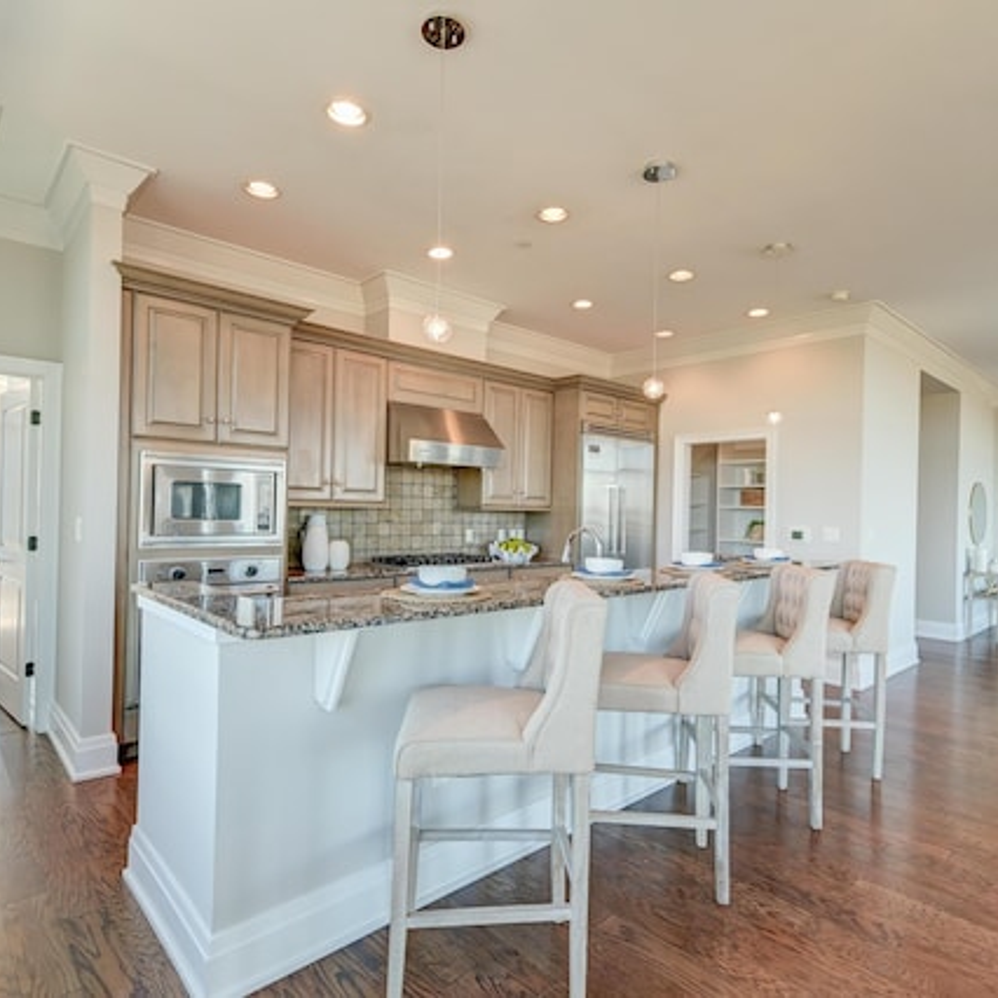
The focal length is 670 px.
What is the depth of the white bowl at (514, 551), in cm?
502.7
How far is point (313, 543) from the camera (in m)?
4.262
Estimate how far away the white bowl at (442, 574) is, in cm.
204.1
